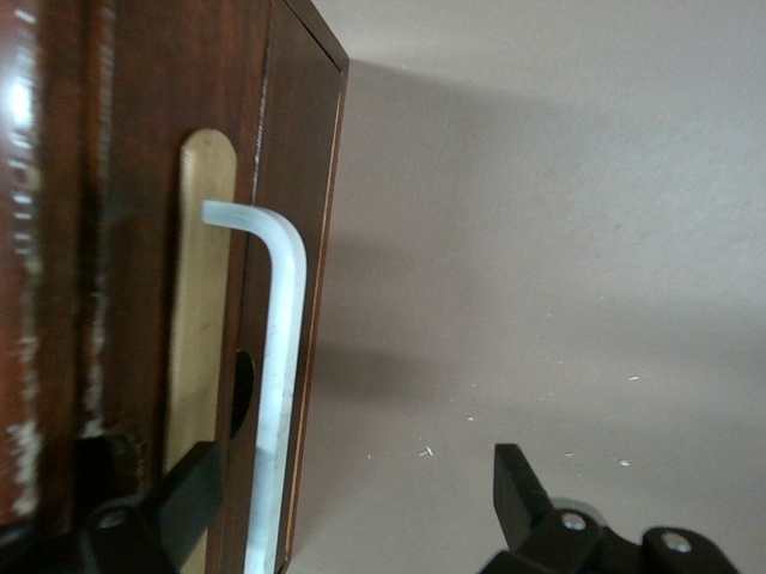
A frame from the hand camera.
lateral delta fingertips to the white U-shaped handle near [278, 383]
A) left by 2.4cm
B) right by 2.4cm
A
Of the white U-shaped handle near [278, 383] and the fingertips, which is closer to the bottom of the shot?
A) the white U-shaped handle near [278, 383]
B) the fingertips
B
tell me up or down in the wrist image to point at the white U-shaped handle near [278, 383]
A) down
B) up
B
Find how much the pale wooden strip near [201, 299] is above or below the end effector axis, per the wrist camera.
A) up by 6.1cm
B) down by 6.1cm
A
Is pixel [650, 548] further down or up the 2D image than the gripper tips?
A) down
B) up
A
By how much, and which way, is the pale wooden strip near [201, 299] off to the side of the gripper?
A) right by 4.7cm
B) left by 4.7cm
B
